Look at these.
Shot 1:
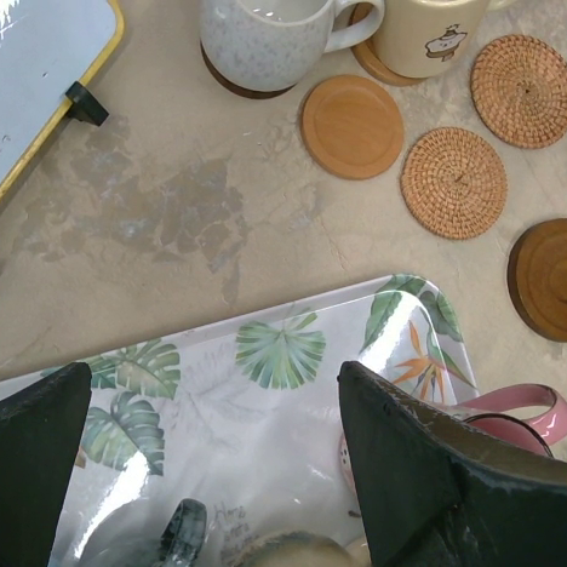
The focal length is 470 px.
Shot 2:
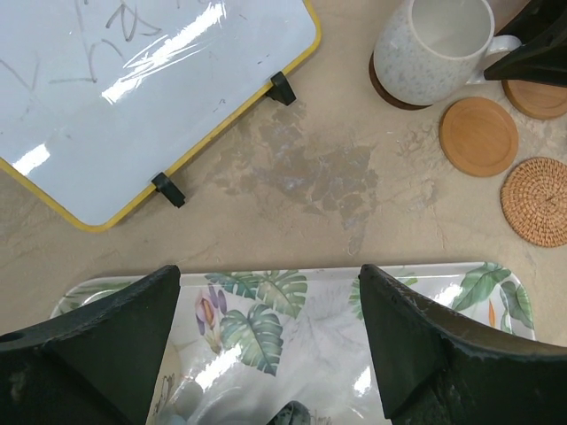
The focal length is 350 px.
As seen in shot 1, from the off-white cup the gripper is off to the left.
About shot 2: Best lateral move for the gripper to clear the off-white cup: left.
